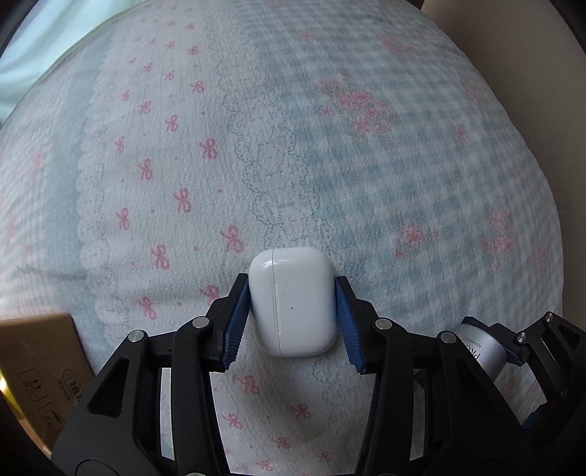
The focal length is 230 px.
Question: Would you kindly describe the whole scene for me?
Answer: A smooth, rounded white object sits between two black gripper fingers, over a pale fabric with a printed design. Part of a brown box-like object shows at the lower left, and a curved black part with something white beside it is at the lower right.

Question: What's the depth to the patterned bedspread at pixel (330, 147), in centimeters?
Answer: 13.7 centimetres

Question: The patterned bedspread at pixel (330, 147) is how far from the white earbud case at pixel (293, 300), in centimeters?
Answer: 9.5 centimetres

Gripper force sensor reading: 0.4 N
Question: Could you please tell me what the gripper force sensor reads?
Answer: It reads 0.4 N.

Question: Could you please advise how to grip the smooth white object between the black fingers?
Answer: Gently, by its two opposite sides.

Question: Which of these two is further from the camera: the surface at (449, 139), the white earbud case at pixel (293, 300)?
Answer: the surface at (449, 139)

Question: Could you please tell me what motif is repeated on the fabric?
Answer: Small reddish-pink bows.

